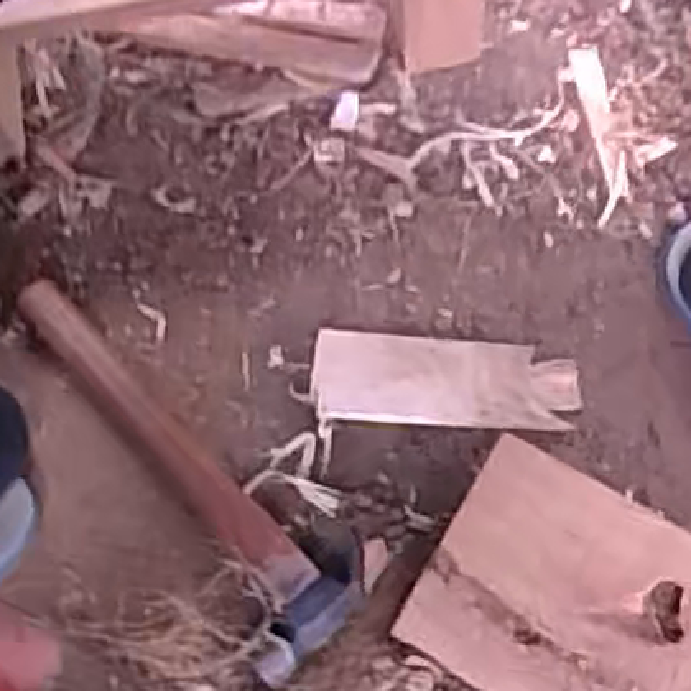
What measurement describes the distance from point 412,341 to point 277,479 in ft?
0.395

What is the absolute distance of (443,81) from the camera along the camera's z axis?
0.818 meters

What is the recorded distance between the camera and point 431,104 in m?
0.809

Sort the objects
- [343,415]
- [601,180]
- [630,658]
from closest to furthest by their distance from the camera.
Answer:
[630,658] → [343,415] → [601,180]

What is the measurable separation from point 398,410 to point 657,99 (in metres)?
0.292

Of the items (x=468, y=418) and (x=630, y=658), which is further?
(x=468, y=418)

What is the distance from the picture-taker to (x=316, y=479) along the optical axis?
2.241 ft

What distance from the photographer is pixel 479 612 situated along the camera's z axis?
0.588 m

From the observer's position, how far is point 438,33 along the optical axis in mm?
778

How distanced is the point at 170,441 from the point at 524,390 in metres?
0.212

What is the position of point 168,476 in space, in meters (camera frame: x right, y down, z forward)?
(-0.105, 0.077, 0.691)

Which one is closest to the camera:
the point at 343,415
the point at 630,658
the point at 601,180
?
the point at 630,658

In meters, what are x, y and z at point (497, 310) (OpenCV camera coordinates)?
(0.095, -0.022, 0.746)

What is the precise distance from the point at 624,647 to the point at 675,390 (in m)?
0.191

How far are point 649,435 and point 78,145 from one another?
1.372ft

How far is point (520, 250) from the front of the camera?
75.6 cm

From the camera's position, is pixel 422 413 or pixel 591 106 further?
pixel 591 106

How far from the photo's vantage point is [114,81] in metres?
0.824

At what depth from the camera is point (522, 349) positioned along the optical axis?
0.722 meters

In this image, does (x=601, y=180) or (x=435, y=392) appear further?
(x=601, y=180)

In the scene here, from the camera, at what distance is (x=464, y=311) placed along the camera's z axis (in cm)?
74.3

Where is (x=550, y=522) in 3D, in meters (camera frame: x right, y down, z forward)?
(0.106, 0.092, 0.610)

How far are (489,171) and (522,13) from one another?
0.129 m
